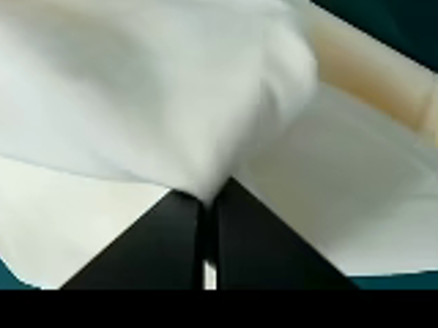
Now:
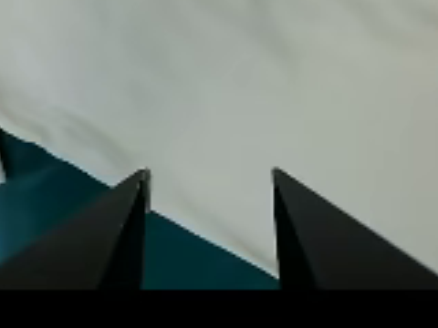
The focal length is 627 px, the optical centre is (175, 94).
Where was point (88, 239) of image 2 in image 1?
on the gripper
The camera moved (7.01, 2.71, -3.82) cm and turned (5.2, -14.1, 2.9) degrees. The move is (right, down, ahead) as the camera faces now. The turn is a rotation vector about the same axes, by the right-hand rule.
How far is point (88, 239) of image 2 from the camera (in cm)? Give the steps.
Same point in image 1: it moves with the camera, so can't triangulate
Estimated depth ~ 12.2 cm
